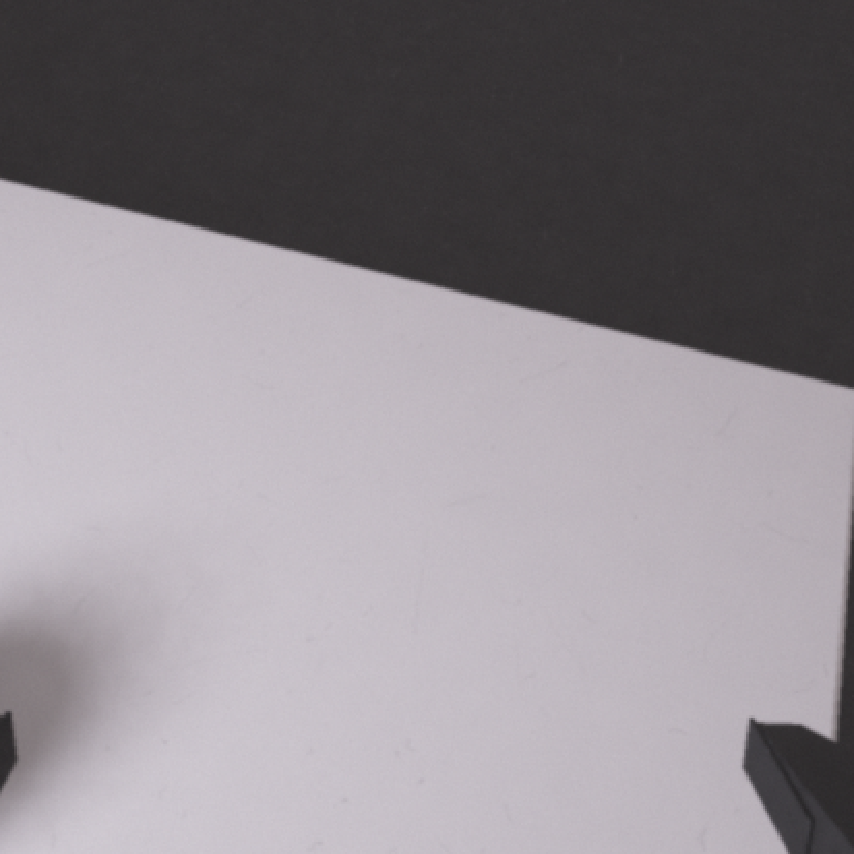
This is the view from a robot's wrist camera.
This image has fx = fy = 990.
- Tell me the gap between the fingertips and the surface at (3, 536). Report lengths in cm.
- The surface at (3, 536) lies roughly 26.8 cm from the fingertips.
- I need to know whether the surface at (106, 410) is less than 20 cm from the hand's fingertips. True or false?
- false
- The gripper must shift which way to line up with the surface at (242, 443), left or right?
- Relative to the end effector, the surface at (242, 443) falls on the left.
